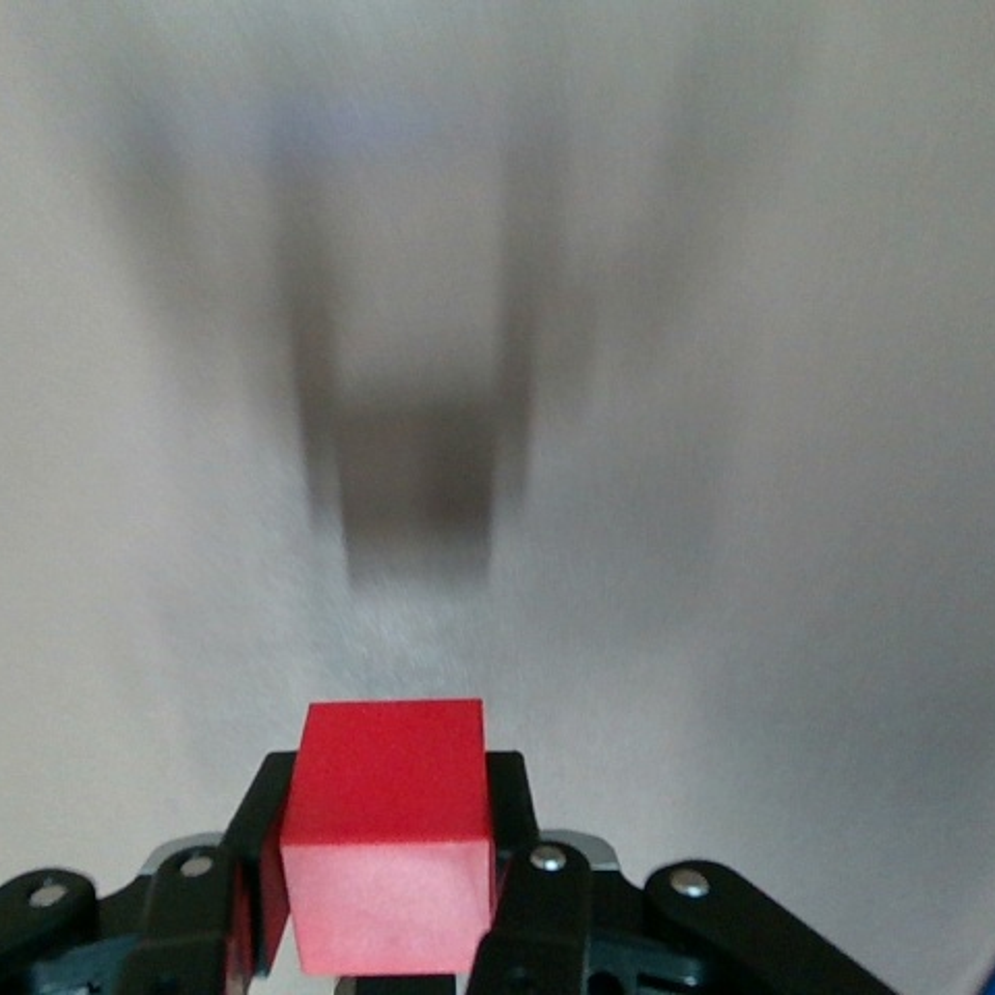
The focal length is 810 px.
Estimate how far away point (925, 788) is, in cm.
25.9
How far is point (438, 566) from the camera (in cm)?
20.9
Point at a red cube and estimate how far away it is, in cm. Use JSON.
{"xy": [388, 817], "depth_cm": 13.8}
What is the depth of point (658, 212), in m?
0.168
